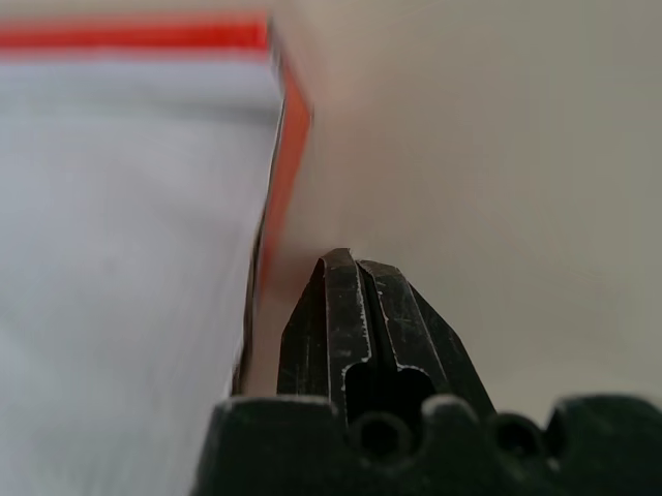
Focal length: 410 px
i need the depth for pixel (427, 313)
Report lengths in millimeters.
73 mm.
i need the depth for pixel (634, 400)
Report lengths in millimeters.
54 mm.
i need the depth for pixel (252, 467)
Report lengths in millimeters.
48 mm.
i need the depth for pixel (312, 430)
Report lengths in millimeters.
53 mm.
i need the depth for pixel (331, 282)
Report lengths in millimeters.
75 mm.
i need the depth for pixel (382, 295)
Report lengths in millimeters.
74 mm.
